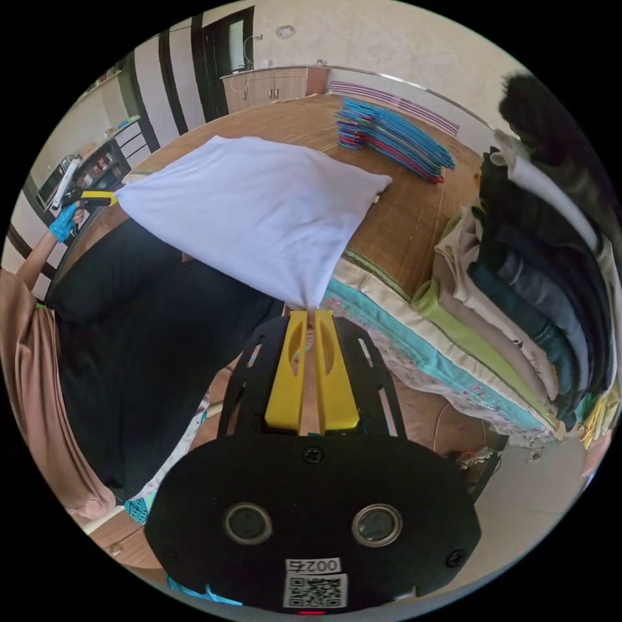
**Guess how far point (x=430, y=295) is from the lens. [cm]**
23.9 cm

**What is the Euclidean distance between point (x=465, y=383) and point (x=459, y=270), in cm?**
24.0 cm

**Could you check which is nearer to the camera, point (x=407, y=368) or point (x=459, y=270)?**
point (x=459, y=270)

